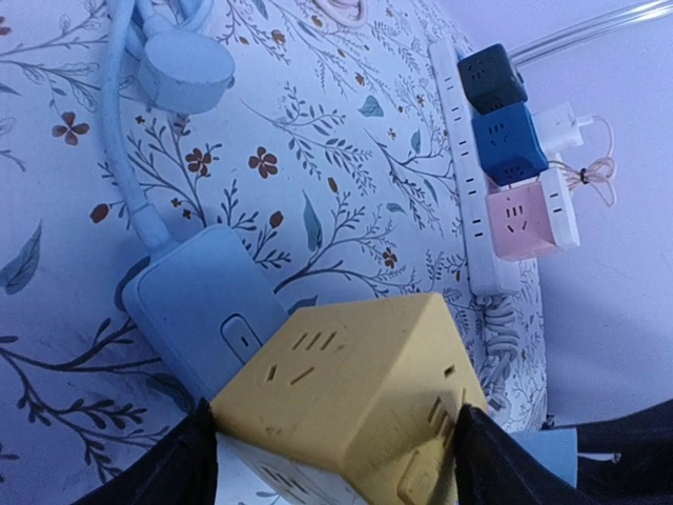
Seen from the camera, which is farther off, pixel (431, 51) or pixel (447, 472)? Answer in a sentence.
Pixel (431, 51) sits farther back.
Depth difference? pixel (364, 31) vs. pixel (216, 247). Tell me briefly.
Roughly 16.1 cm farther from the camera.
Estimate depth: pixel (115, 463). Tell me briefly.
9.5 cm.
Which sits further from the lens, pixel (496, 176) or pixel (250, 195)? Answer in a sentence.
The more distant is pixel (496, 176).
